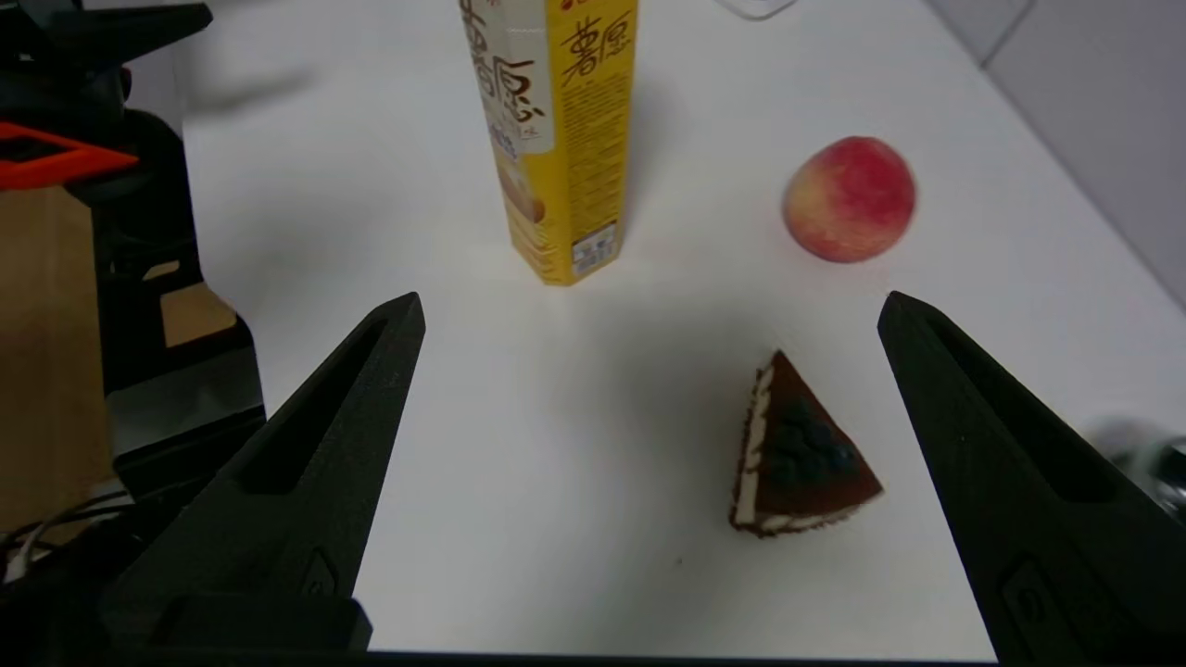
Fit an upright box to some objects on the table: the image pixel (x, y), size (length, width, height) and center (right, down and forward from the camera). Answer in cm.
red peach: [854, 199], [7.0, 5.8, 7.6], [16.4, -7.8, 40.0] cm

